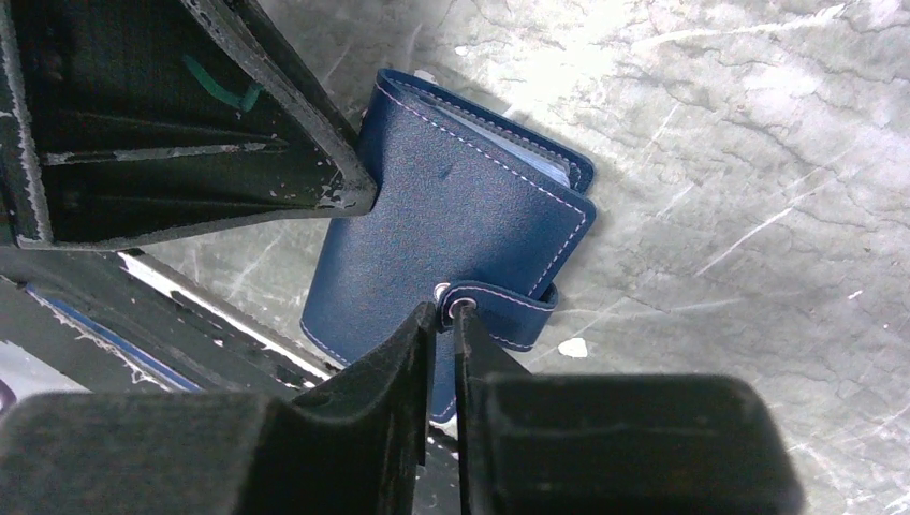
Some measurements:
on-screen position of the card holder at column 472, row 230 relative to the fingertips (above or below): Above.
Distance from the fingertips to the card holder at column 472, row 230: 2.8 cm.
